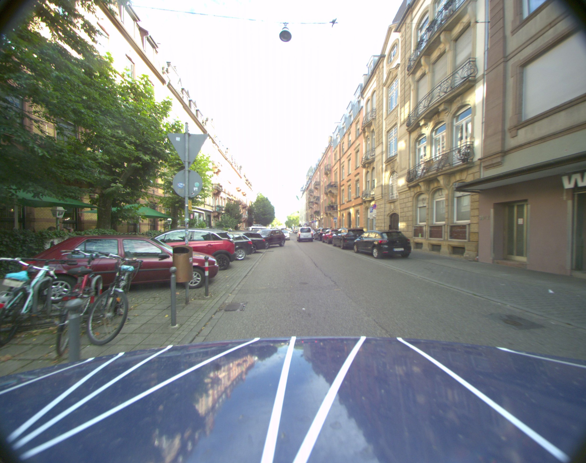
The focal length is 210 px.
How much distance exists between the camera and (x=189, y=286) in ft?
13.7

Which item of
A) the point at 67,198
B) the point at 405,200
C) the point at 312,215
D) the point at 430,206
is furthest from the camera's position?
the point at 312,215

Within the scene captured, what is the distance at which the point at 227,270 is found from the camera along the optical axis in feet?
25.7

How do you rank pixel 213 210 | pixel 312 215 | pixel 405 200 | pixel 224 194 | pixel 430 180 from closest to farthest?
pixel 430 180, pixel 405 200, pixel 213 210, pixel 224 194, pixel 312 215

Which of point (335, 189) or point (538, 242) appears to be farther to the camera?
point (335, 189)

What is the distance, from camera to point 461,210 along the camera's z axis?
1001cm

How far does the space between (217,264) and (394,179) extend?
47.7ft

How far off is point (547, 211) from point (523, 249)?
1667 mm

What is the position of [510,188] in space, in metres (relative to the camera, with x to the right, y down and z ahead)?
(7.75, -1.62, 7.39)

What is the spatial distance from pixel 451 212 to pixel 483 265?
10.0 ft

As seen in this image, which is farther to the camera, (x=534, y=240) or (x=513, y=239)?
(x=513, y=239)

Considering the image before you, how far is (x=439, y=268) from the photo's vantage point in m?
8.15

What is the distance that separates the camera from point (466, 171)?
9272 mm

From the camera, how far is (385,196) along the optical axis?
55.3ft

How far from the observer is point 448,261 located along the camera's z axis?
383 inches

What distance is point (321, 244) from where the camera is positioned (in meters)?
21.7

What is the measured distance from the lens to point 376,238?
410 inches

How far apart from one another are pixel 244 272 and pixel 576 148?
11.0 m

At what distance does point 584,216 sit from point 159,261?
454 inches

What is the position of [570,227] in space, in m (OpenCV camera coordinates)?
(7.76, -0.17, 5.78)

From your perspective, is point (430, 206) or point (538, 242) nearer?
point (538, 242)

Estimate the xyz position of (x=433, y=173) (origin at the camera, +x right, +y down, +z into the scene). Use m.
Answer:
(7.70, -3.32, 11.35)

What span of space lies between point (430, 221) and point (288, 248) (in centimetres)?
1071
